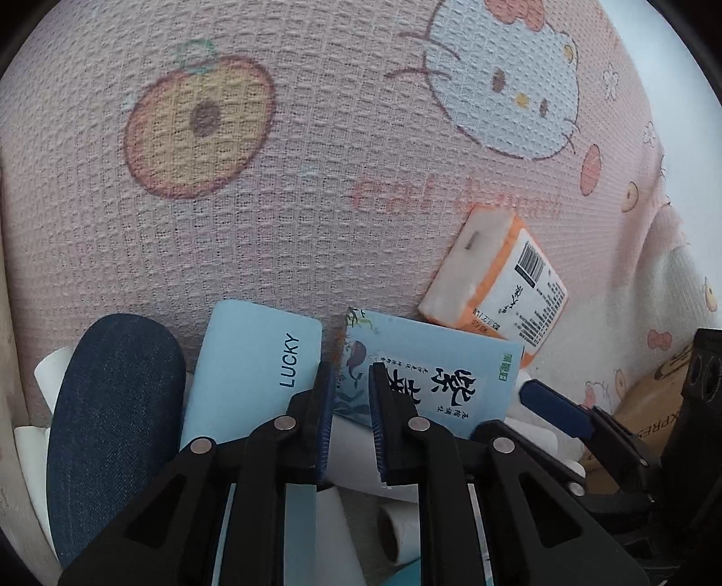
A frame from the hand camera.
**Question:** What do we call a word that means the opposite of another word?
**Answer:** It is called an antonym.

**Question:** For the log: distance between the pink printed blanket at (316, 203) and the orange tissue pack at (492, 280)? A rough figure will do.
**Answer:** 109 mm

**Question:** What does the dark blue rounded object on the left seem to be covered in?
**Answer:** Denim-like fabric

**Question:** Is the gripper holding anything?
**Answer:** No, it seems empty.

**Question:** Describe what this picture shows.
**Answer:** A black gripper is in front of an assortment of small items, with a pink cartoon-printed cloth behind them.

